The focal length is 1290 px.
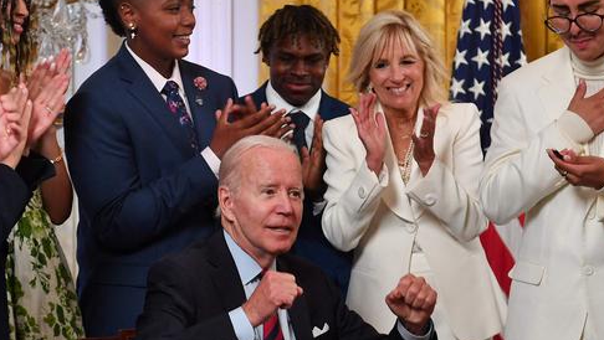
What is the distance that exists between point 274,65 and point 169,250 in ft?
3.36

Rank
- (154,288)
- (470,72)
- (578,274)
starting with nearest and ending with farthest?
(154,288)
(578,274)
(470,72)

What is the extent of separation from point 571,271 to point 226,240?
1093 mm

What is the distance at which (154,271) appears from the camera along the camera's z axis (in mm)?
2919

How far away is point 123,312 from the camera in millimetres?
3675

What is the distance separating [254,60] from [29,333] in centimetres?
280

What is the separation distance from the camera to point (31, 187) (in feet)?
10.2

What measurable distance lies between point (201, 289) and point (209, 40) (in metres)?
3.14

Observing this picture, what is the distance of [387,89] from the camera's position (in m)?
4.17

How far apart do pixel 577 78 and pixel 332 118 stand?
0.97 meters

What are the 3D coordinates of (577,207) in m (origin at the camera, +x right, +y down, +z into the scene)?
(0.78, 0.11, 3.64)

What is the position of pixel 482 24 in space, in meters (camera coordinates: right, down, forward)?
(0.84, -0.68, 6.00)

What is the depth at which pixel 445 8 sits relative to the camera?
6.14 metres

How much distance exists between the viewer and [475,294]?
400 cm

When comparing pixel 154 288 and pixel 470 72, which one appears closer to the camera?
pixel 154 288

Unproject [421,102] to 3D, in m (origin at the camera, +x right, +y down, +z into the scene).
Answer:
(0.39, -0.22, 4.21)

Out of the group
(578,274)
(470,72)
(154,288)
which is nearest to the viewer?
(154,288)

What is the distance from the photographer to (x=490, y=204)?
3.77 metres

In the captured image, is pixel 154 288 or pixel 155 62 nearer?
pixel 154 288

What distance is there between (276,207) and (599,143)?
1133mm

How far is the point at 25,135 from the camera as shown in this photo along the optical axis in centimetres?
297

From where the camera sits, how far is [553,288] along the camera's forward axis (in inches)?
143
